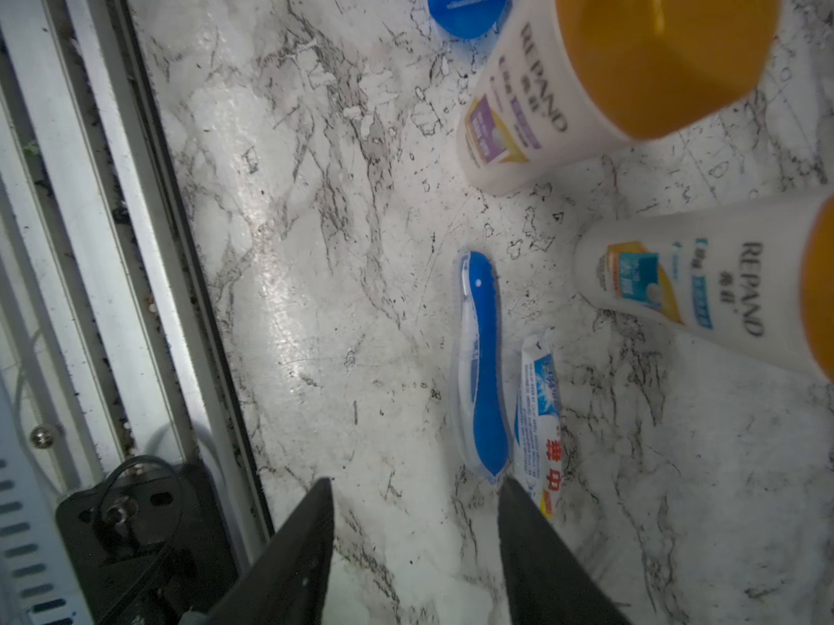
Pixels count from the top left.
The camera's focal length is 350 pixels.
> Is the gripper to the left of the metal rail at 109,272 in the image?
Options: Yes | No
No
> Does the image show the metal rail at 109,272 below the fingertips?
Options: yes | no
no
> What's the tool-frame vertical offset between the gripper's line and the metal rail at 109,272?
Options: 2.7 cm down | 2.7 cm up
2.7 cm up
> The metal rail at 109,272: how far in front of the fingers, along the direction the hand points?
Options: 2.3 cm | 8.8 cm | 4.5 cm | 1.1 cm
8.8 cm
